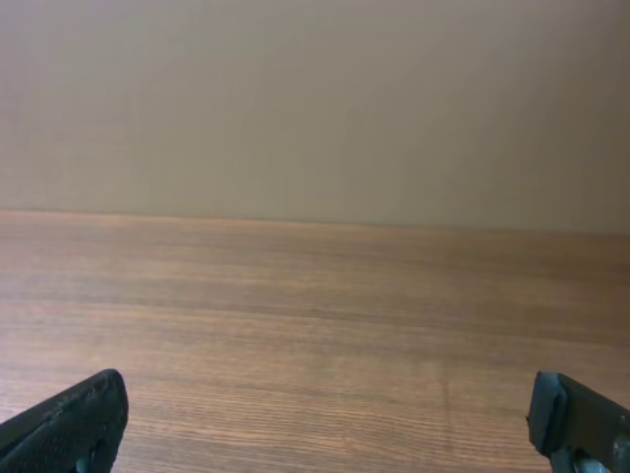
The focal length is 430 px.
Which sits in front relative to the camera, the spot at <92, 188> or the spot at <251, 293>?
the spot at <251, 293>
Any idea how far the spot at <210, 394> is from the spot at <251, 293>?
roughly 14 centimetres
Please report the distance between the lens and the spot at <217, 275>.
roughly 51 centimetres
Is the spot at <355, 179> nearer to the point the photo was taken from than the spot at <210, 394>?
no
